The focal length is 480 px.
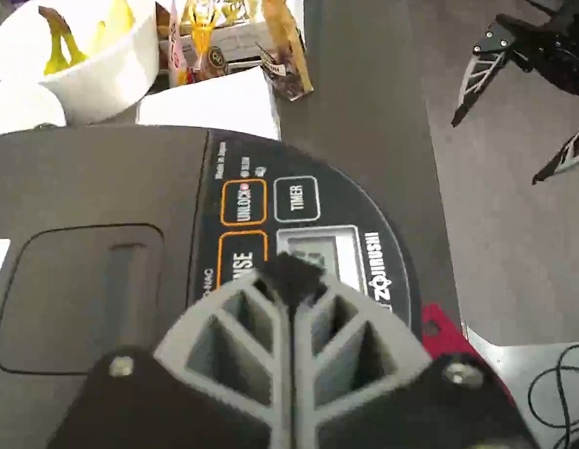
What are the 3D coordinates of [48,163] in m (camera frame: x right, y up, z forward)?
(-0.113, 0.026, 0.216)

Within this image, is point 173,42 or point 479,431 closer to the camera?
point 479,431

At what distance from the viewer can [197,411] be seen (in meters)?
0.07

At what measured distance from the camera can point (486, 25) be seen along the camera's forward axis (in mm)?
1909

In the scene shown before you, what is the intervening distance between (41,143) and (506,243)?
1.41 metres

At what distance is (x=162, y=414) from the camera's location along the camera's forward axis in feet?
0.24

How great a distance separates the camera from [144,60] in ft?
1.84

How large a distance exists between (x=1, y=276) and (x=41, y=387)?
0.05 metres

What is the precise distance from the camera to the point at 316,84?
2.255 feet

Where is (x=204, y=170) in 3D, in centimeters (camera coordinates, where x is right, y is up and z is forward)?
(-3.6, 2.2, 20.4)

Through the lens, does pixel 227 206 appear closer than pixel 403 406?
No

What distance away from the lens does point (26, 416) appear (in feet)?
0.51

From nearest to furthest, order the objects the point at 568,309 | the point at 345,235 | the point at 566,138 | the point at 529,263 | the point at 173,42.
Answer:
the point at 345,235 → the point at 173,42 → the point at 568,309 → the point at 529,263 → the point at 566,138

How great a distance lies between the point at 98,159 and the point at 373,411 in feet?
0.59

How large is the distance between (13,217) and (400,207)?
43.6cm

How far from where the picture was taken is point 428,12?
200.4 cm

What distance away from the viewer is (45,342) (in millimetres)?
165

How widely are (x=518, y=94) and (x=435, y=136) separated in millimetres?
387

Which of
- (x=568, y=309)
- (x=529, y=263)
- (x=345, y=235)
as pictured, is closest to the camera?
(x=345, y=235)

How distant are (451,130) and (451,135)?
2.4 cm

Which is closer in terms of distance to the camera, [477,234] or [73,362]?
[73,362]

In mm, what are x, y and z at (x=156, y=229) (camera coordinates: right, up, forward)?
(-52, -3, 186)

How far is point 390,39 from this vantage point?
0.72 metres
